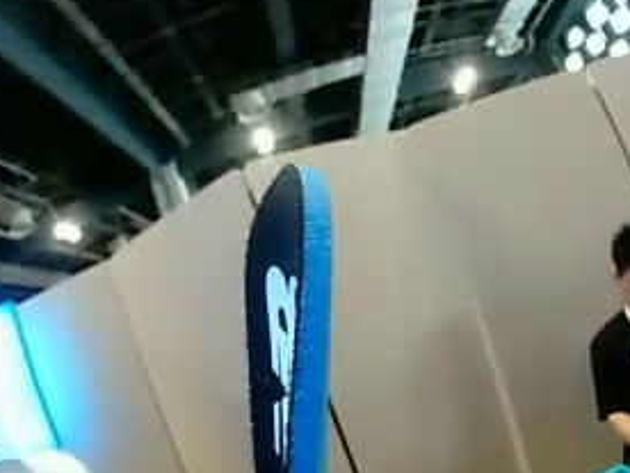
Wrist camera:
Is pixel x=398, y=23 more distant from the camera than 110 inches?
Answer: yes
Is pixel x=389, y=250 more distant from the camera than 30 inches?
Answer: yes
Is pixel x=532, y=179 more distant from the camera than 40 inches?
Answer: yes
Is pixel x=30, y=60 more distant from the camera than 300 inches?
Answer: no
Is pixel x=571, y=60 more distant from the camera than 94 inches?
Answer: yes
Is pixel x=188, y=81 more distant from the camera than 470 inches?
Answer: no
